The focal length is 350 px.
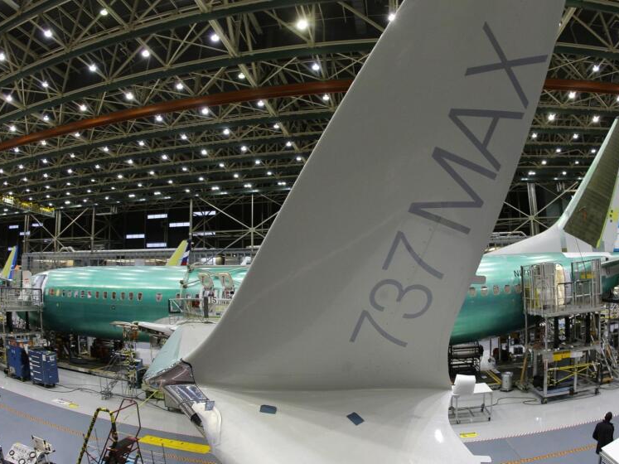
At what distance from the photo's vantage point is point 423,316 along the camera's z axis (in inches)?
91.4

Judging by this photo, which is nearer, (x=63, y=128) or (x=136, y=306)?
(x=136, y=306)

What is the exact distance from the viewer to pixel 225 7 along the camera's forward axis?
11.0 meters

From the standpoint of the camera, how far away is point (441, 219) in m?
2.10

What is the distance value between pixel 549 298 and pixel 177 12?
15622 millimetres

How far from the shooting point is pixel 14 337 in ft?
49.4

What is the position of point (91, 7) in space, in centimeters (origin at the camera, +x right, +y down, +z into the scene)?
(-835, -861, 1376)

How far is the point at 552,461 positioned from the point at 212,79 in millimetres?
18257

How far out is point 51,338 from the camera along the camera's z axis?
726 inches

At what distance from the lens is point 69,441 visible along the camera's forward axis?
9227mm

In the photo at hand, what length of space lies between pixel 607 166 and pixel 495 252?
5.49 m

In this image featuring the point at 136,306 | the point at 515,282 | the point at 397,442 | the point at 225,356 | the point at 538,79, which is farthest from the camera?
the point at 136,306

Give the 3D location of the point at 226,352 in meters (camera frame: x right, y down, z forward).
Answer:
(-0.60, 0.89, 2.58)

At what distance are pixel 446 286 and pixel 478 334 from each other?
1163cm

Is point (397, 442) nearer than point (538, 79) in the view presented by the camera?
No

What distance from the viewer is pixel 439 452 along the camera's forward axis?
2.06m

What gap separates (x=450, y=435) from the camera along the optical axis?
2.24m

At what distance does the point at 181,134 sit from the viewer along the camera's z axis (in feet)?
69.3

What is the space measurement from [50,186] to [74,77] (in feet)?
80.3

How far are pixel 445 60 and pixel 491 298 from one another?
12.1 m

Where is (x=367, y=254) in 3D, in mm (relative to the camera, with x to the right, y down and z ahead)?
(374, 146, 2206)

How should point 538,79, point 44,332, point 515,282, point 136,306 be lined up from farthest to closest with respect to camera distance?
point 44,332 > point 136,306 > point 515,282 > point 538,79

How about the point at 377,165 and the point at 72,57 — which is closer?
the point at 377,165
